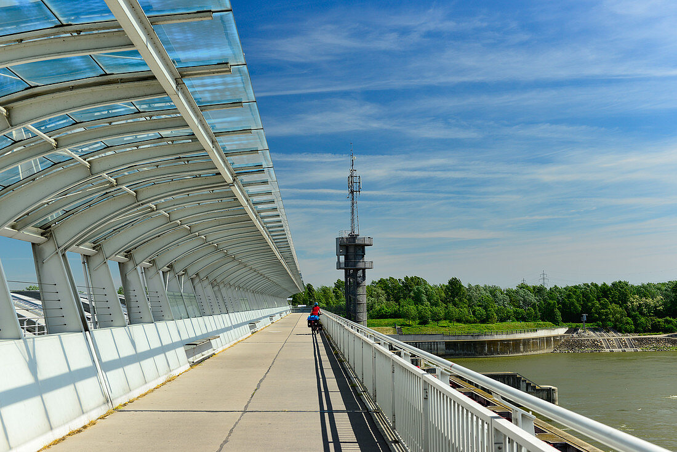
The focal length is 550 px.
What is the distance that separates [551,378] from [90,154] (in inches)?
2151

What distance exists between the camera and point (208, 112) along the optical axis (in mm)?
7559

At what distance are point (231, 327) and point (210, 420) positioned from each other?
1728 cm

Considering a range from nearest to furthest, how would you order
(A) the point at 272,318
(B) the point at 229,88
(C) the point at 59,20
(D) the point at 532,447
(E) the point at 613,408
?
(D) the point at 532,447
(C) the point at 59,20
(B) the point at 229,88
(E) the point at 613,408
(A) the point at 272,318

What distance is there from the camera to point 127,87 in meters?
6.39

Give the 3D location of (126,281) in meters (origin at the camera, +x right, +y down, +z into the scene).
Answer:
(-5.55, 1.46, 14.45)

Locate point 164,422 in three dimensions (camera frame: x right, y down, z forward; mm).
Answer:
(-2513, 2842, 7977)

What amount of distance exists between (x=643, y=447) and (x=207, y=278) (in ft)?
76.8

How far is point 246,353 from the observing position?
62.6 feet

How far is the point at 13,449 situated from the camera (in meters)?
6.09

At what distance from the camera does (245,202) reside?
12570mm

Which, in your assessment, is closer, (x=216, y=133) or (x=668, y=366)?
(x=216, y=133)

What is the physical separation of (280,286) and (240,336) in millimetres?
33088

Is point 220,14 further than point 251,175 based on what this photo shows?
No

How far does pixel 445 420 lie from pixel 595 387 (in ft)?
164

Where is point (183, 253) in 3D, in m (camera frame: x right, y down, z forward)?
(-4.75, 0.84, 16.94)

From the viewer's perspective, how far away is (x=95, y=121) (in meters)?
7.06

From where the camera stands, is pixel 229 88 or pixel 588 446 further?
pixel 588 446

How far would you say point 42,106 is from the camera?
6.33 meters

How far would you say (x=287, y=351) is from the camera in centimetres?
1984

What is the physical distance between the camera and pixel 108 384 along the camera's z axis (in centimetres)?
914

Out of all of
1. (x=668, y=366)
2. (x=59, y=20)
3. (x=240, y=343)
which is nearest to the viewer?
(x=59, y=20)

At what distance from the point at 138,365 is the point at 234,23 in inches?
304
